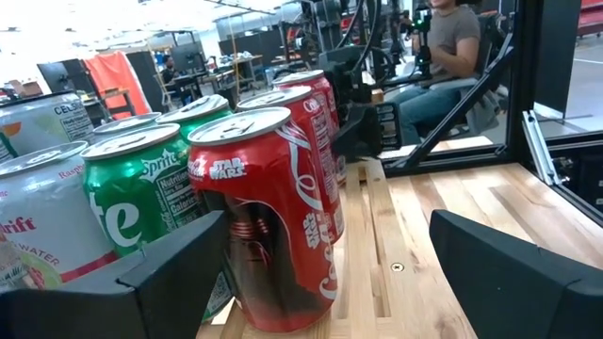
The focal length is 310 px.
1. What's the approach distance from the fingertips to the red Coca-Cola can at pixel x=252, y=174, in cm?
2.8
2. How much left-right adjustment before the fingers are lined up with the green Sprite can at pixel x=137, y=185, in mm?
left 93
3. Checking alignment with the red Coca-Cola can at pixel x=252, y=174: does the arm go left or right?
left
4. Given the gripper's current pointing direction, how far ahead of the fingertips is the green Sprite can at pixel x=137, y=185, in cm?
4.3
